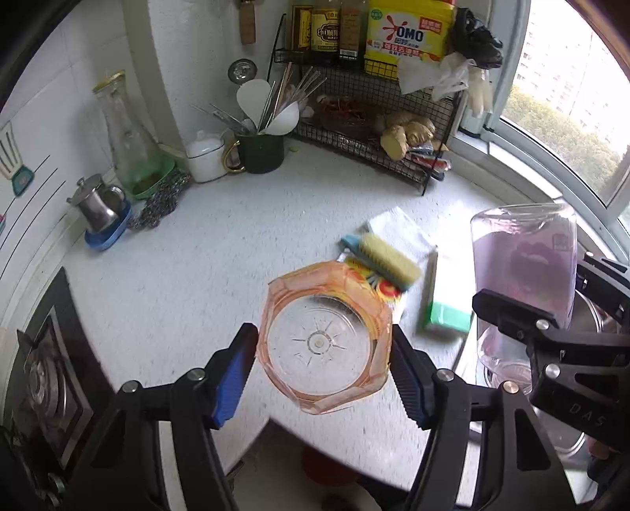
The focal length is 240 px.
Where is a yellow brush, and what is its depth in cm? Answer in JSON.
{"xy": [384, 258], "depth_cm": 27.0}
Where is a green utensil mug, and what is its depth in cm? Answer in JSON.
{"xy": [260, 151], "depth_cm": 36.8}
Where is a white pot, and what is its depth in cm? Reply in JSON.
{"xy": [205, 159], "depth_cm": 35.2}
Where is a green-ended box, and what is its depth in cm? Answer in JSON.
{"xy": [447, 307], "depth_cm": 23.8}
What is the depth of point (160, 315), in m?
0.259
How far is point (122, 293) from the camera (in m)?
0.273
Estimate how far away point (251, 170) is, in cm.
39.9
